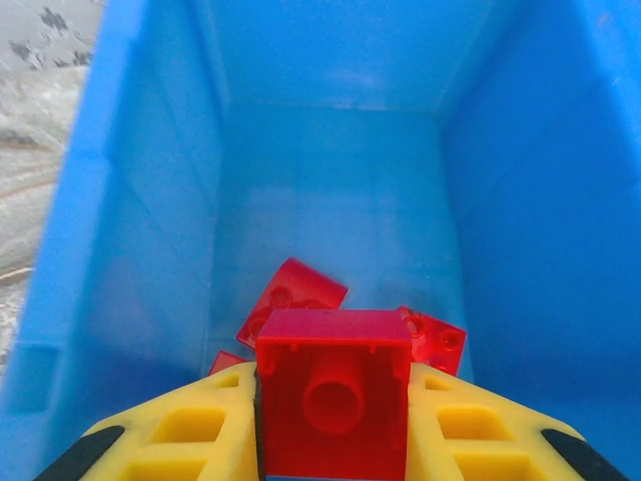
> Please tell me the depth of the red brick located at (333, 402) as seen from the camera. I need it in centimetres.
7.7 centimetres
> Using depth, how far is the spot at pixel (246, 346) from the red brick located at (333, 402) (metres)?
0.109 metres
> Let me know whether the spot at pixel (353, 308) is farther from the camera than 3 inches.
yep
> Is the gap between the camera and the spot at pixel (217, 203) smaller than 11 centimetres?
nope
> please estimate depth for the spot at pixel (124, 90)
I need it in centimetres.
9.9 centimetres
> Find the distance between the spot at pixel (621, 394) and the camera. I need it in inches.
4.1 inches
